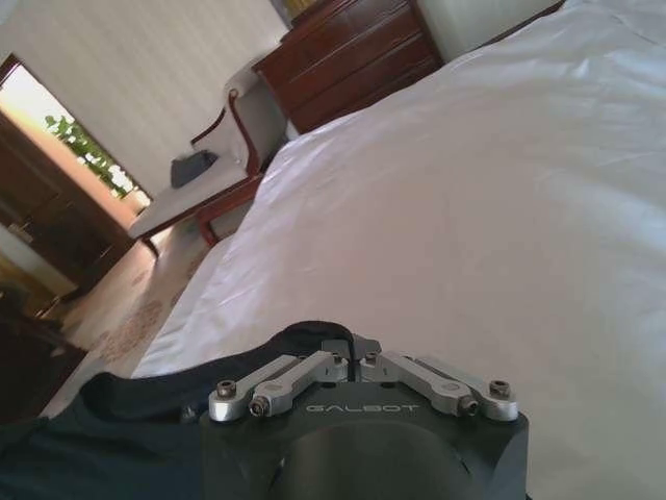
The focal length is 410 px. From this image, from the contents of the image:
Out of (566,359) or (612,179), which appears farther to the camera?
(612,179)

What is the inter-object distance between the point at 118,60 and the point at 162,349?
3.203 m

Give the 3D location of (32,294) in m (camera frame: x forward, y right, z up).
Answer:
(4.292, -3.149, -0.428)

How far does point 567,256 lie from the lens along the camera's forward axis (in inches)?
19.11

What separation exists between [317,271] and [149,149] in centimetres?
378.0

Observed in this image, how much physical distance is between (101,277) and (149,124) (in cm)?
189.7

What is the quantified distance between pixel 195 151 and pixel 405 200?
344.0 centimetres

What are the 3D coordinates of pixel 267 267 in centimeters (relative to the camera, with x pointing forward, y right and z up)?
(90.3, -13.4, -2.9)

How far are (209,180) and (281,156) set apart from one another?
6.360ft

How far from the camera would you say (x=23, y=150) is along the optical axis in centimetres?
414.5

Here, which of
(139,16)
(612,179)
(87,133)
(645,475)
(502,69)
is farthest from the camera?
(87,133)

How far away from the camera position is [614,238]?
468 millimetres

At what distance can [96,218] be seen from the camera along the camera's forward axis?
15.090 ft

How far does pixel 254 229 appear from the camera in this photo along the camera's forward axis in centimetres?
113.1

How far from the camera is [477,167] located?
28.54 inches

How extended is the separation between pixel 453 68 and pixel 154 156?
3.507 metres

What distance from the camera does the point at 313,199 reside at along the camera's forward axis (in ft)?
3.413

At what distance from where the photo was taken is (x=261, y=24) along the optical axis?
304.6 centimetres

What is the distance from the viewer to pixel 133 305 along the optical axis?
3.274 meters

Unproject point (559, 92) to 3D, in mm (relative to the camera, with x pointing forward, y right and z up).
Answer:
(771, 441, 310)

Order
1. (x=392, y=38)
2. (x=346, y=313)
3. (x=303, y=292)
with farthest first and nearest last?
1. (x=392, y=38)
2. (x=303, y=292)
3. (x=346, y=313)

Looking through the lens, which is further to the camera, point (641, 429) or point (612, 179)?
point (612, 179)

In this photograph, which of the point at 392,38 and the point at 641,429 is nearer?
the point at 641,429
